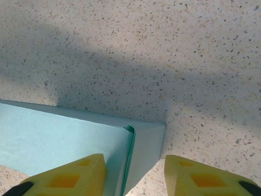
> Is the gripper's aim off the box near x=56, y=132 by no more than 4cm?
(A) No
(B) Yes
A
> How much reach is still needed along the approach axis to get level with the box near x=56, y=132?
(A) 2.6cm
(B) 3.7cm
A
